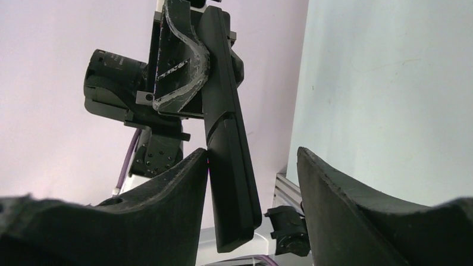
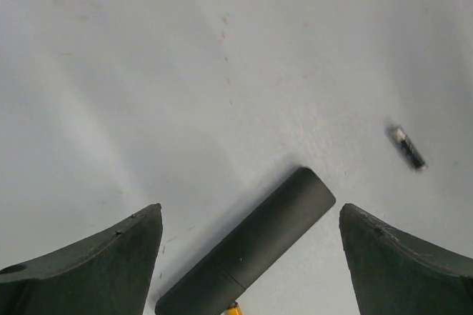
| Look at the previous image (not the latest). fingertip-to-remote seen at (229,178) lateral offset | 0.4 inches left |
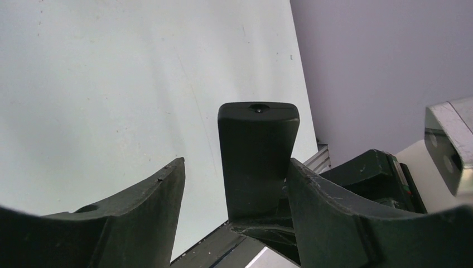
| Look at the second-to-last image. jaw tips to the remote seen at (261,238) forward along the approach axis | 0.9 inches |
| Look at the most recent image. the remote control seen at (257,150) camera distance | 5.2 inches |
